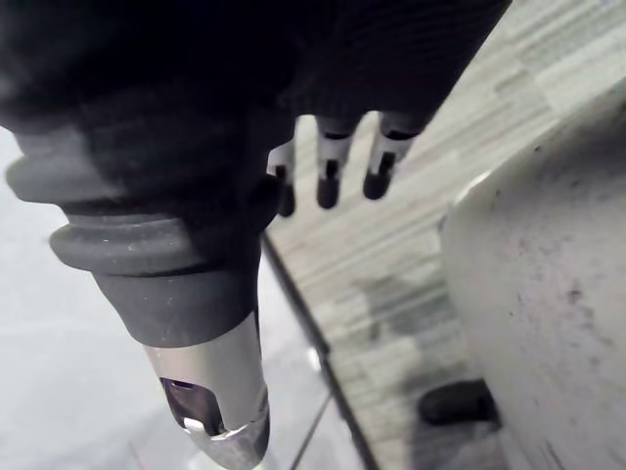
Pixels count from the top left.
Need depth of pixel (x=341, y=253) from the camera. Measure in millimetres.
618
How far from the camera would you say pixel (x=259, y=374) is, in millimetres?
86
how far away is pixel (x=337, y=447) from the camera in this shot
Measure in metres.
0.526
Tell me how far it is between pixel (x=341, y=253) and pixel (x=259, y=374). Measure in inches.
21.3
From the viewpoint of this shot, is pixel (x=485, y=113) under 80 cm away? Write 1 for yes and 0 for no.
1
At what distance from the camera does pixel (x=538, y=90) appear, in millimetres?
499
